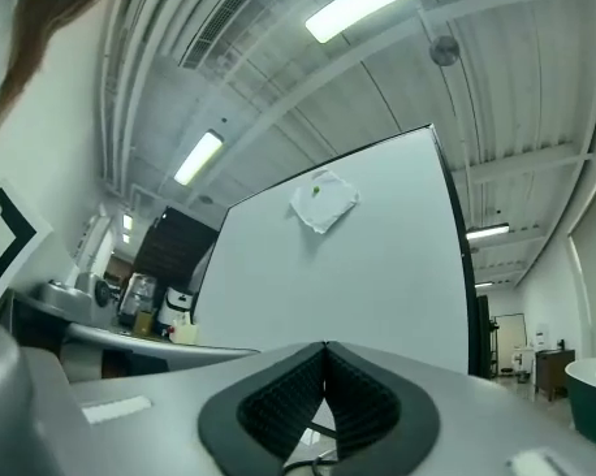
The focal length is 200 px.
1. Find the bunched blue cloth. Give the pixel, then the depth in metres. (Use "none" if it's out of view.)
none
2. Point to a white crumpled scrap, then give the depth in metres. (Use "none" if it's out of view.)
column 322, row 202, 0.6 m
3. How far away does the point at column 251, row 304 sit from the point where this was shot? (Unit: metres) A rough figure will do.
0.6 m
